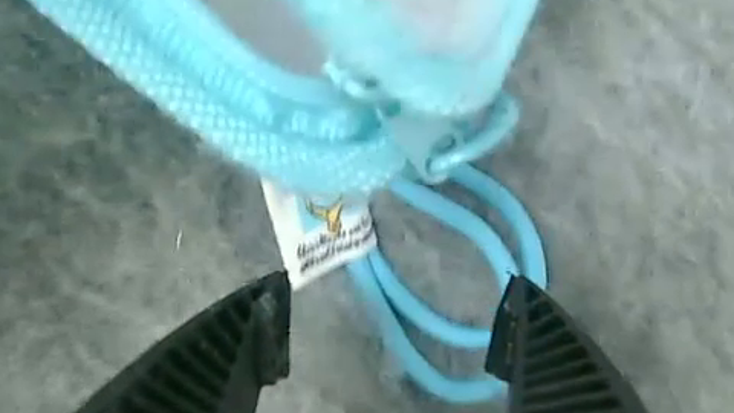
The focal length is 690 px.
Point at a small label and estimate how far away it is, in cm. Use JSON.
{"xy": [321, 231], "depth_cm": 17.9}
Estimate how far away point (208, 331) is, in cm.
11.2
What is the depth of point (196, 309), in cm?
17.0
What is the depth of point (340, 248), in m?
0.18
